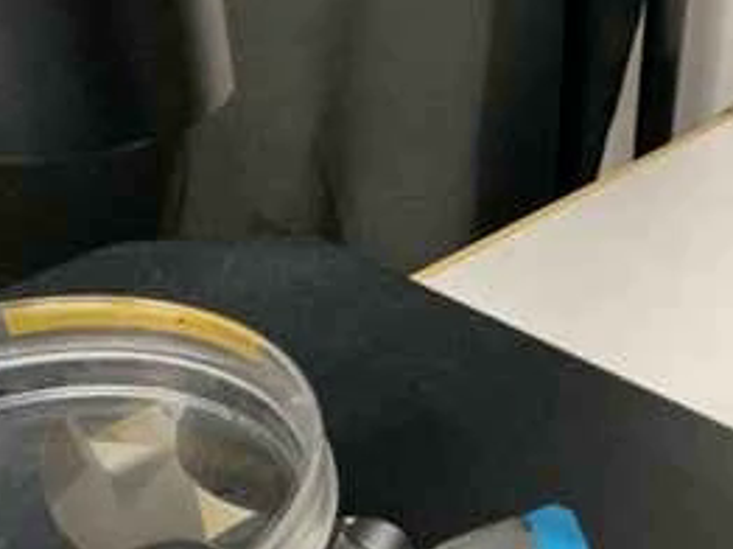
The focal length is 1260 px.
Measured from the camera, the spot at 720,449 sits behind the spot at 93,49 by 61 mm.
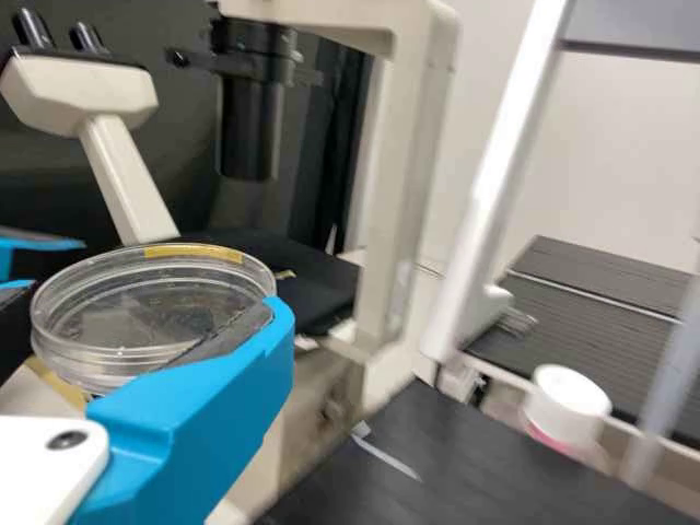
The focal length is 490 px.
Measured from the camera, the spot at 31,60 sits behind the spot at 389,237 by 115 mm.
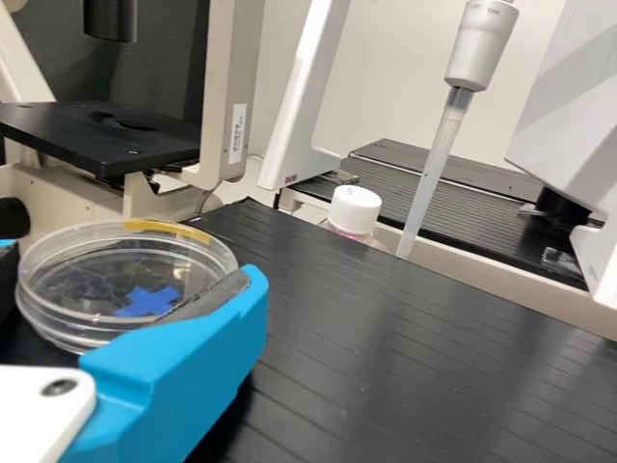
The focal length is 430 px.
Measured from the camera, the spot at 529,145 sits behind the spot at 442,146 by 179 mm.
